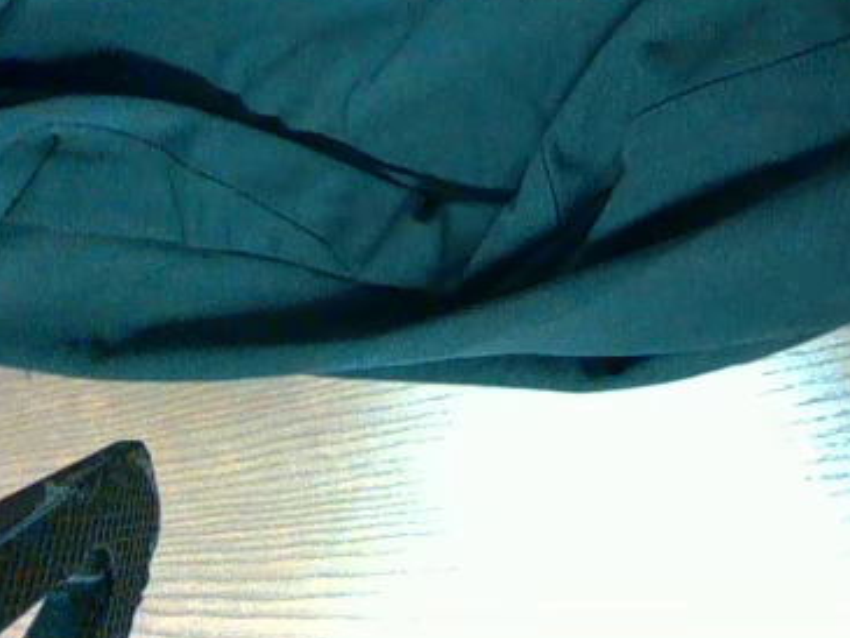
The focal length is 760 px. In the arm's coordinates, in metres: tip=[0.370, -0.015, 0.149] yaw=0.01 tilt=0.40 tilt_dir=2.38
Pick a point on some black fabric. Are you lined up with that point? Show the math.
Black fabric: at (208, 166)
Where the gripper would land: (668, 279)
Gap right in the picture ≈ -0.174 m
Gap up in the picture ≈ 0.030 m
Picture right, in the arm's axes = (cos(yaw), sin(yaw)) = (cos(0.01), sin(0.01)) = (1.000, 0.010)
Picture up, in the arm's axes = (-sin(yaw), cos(yaw)) = (-0.010, 1.000)
Move = gap right × picture right + gap up × picture up = -0.174 × (1.000, 0.010) + 0.030 × (-0.010, 1.000) = (-0.174, 0.028) m
New position = tip + move = (0.370, -0.015) + (-0.174, 0.028) = (0.196, 0.013) m
Length of the move = √((-0.174)² + 0.028²) = 0.176 m
Lined up (within 0.02 m)? 0.176 ≥ 0.02, so no
